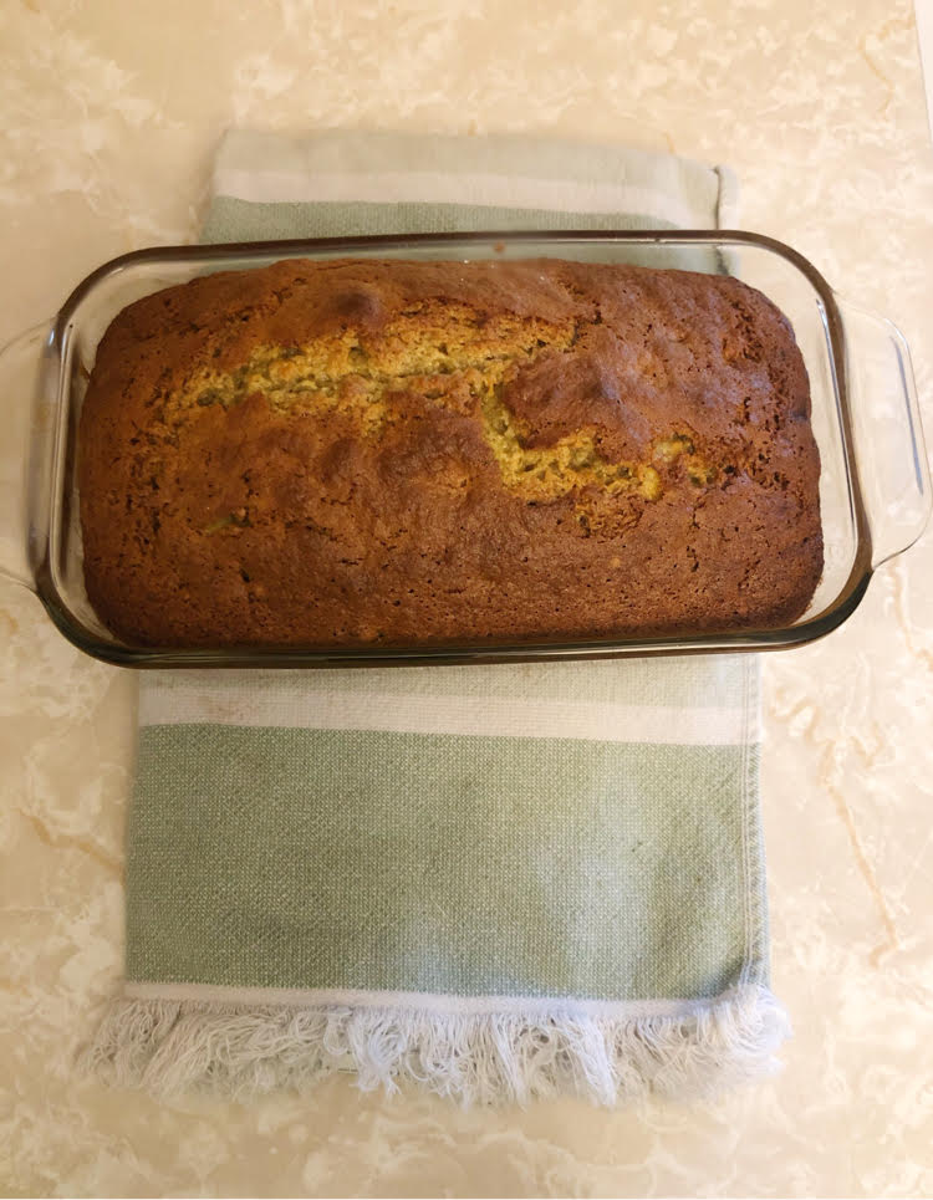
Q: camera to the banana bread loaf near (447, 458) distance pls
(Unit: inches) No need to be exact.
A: About 14 in.
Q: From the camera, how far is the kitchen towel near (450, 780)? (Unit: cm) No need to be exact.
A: That's 40 cm.
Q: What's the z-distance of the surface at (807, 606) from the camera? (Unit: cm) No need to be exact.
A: Its depth is about 38 cm.
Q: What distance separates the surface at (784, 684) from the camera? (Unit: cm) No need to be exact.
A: Depth: 42 cm.
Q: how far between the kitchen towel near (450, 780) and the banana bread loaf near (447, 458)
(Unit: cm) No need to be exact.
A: Around 11 cm, point to point.
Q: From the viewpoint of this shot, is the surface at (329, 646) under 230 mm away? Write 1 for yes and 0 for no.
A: 0
